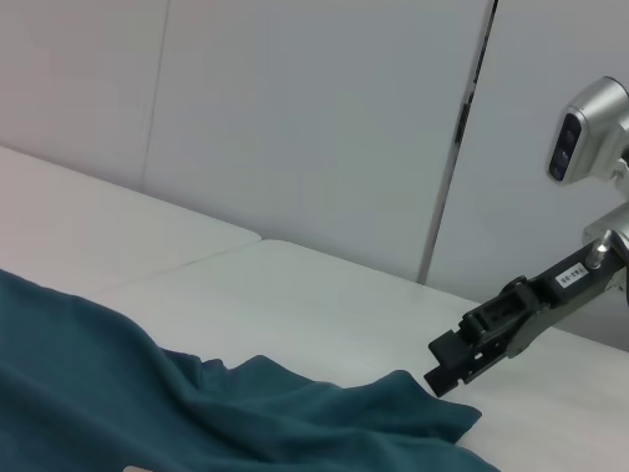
(1) Which one's further back, the spot at pixel (340, 463) or the spot at pixel (462, 209)? Answer in a sentence.
Solution: That's the spot at pixel (462, 209).
(2) Which one's further back, the spot at pixel (384, 384) or the spot at pixel (28, 178)? Answer in a sentence.
Solution: That's the spot at pixel (28, 178).
(3) Which one's further back, the spot at pixel (133, 391) or the spot at pixel (216, 247)? Answer in a sentence.
Solution: That's the spot at pixel (216, 247).
(4) Check whether the distance from the camera to the spot at pixel (187, 18) exceeds 50 centimeters. Yes or no?
Solution: yes
(5) Please estimate how far the spot at pixel (187, 18) lies from the spot at pixel (462, 209). Tell me briefly.
Solution: Around 40.2 centimeters.
